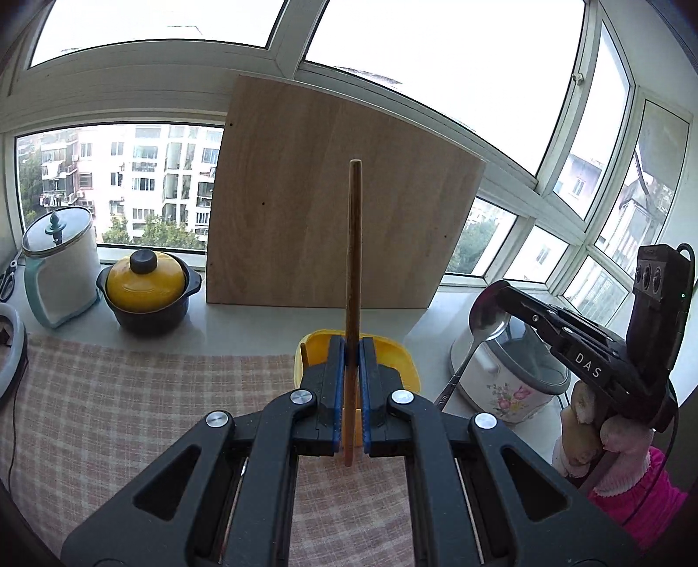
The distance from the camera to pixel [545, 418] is 48.5 centimetres.
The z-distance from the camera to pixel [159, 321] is 34.3 centimetres.
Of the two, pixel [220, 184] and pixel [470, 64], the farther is pixel [470, 64].
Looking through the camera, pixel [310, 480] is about 28.3 centimetres away.
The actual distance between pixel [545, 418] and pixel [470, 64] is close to 91.1 centimetres.
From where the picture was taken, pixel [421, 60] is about 43.0 centimetres away.
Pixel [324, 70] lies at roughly 38.1 centimetres from the camera.
